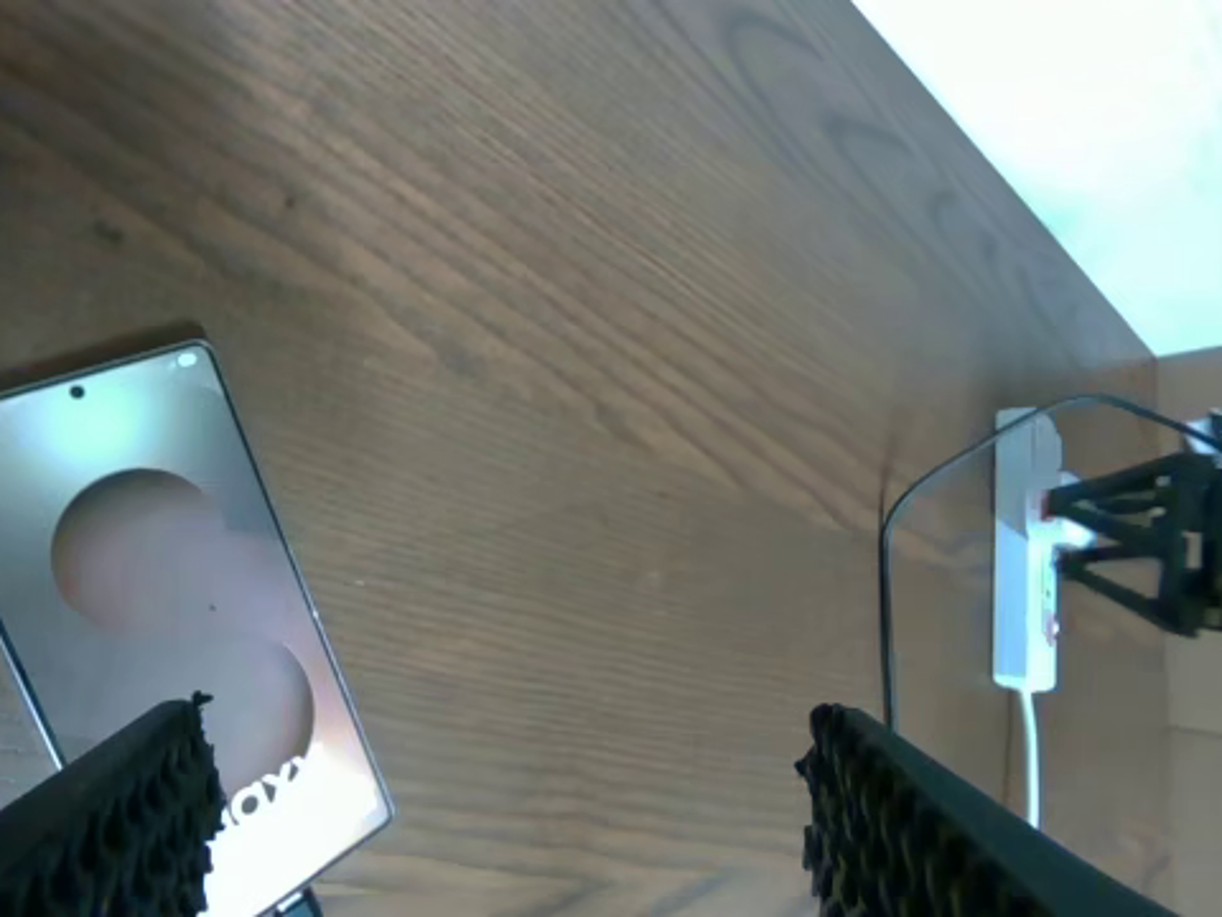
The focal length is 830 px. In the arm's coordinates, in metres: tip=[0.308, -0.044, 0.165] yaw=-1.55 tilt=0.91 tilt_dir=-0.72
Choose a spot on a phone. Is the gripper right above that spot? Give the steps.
Phone: at (95, 480)
Going straight down, the gripper lands at: (118, 658)
Gap right in the picture ~ -0.011 m
Gap up in the picture ~ 0.046 m
Picture right, in the arm's axes = (cos(yaw), sin(yaw)) = (cos(-1.55), sin(-1.55)) = (0.021, -1.000)
Picture up, in the arm's axes = (-sin(yaw), cos(yaw)) = (1.000, 0.021)
Move = gap right * picture right + gap up * picture up = -0.011 * (0.021, -1.000) + 0.046 * (1.000, 0.021) = (0.046, 0.012) m
Goal = tip + move = (0.308, -0.044) + (0.046, 0.012) = (0.354, -0.032) m
Length of the move = sqrt(0.046**2 + 0.012**2) = 0.048 m
Lined up (within 0.02 m)? 0.048 >= 0.02, so no
